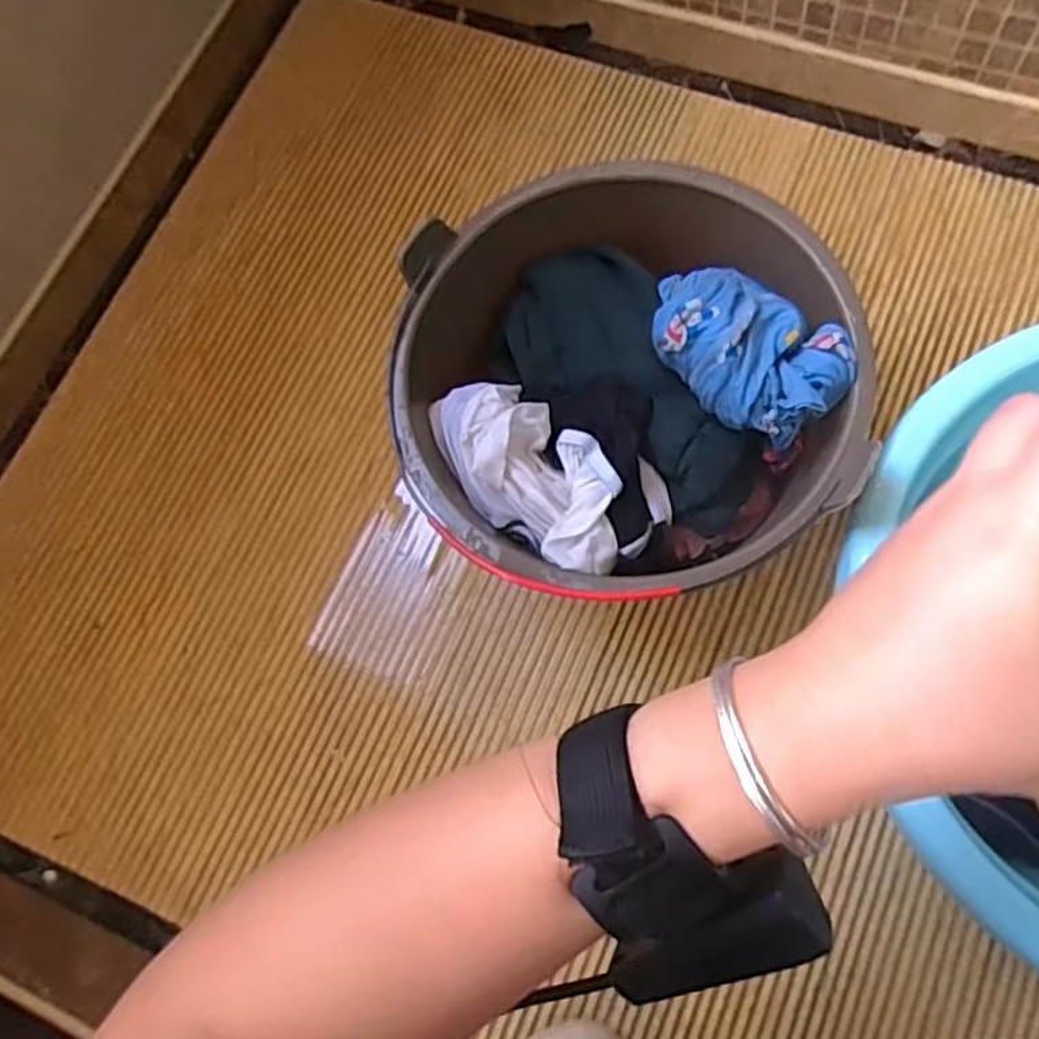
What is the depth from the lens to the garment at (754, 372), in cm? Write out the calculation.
Opposite edges: (656, 285), (851, 388)
Actual span across the line of sight ≈ 12.8 cm
Apparent span = √((851 − 656)² + (388 − 285)²) = 221 px
Focal length ≈ 790 px
Depth = focal length × actual span ÷ apparent span = 790 × 12.8 ÷ 221 = 45.8 cm
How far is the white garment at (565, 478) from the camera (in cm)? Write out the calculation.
Opposite edges: (429, 407), (671, 517)
Actual span across the line of sight ≈ 16.0 cm
Apparent span = √((671 − 429)² + (517 − 407)²) = 266 px
Depth = focal length × actual span ÷ apparent span = 790 × 16.0 ÷ 266 = 47.5 cm
